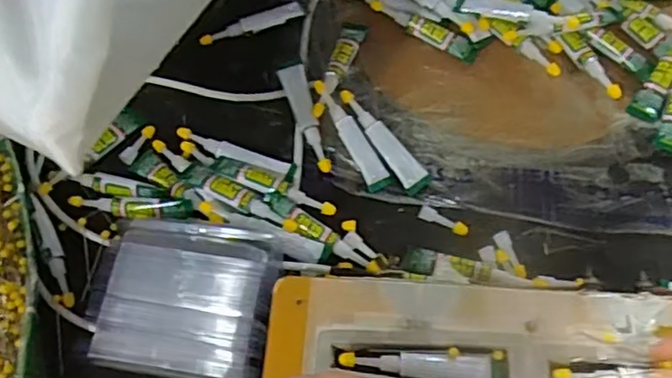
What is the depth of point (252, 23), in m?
0.470
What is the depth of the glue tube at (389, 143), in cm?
42.1
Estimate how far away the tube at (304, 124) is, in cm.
42.9
